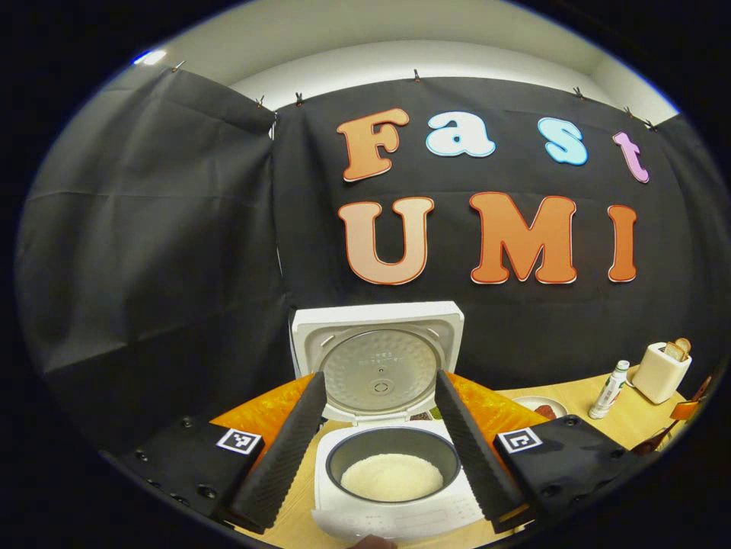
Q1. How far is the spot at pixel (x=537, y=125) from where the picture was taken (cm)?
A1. Around 52.1 centimetres.

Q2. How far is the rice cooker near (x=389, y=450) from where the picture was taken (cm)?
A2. It's about 37.1 centimetres away.

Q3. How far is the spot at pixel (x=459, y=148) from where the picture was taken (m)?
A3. Somewhere near 0.671 metres.

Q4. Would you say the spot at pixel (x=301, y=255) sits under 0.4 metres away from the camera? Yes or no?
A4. No.

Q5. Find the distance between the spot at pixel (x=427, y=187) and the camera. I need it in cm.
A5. About 73.5 centimetres from the camera.

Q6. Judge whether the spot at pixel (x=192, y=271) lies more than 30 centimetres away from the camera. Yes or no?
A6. Yes.

